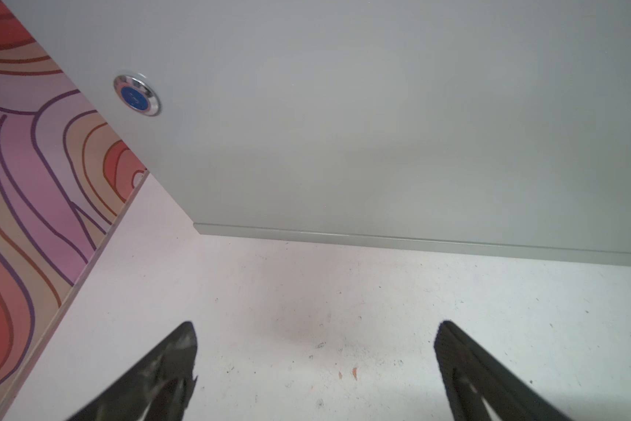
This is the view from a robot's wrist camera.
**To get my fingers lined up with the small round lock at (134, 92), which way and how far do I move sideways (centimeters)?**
From here, 11.2 cm to the left.

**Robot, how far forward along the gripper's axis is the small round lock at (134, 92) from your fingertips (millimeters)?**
About 105 mm, forward only.

